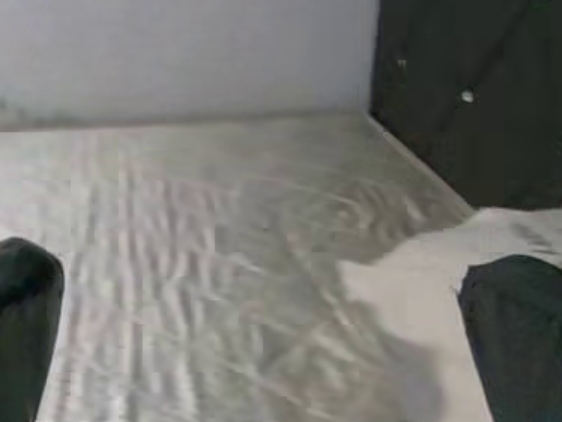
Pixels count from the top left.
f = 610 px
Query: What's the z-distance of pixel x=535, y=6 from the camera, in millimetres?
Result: 878
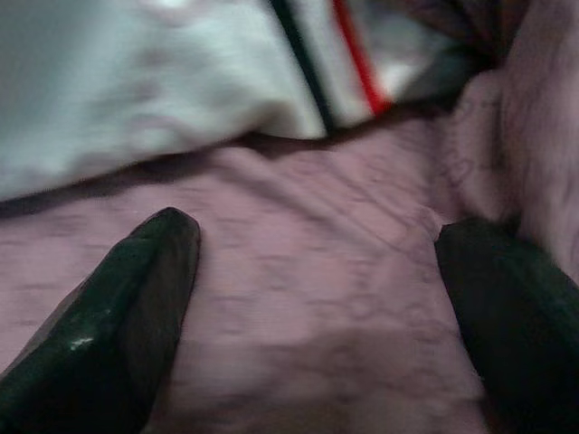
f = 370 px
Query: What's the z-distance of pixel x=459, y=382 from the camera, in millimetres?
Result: 78
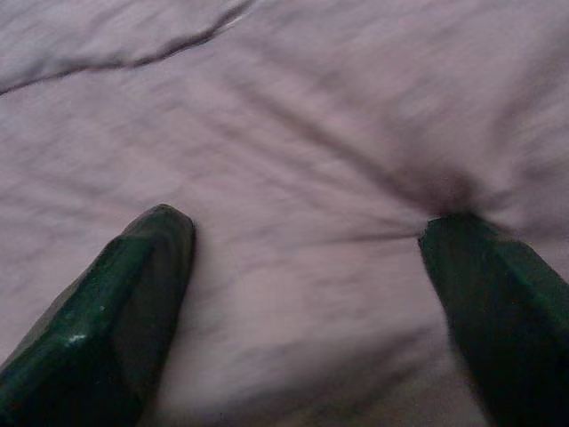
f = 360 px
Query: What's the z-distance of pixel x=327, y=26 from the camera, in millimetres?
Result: 89
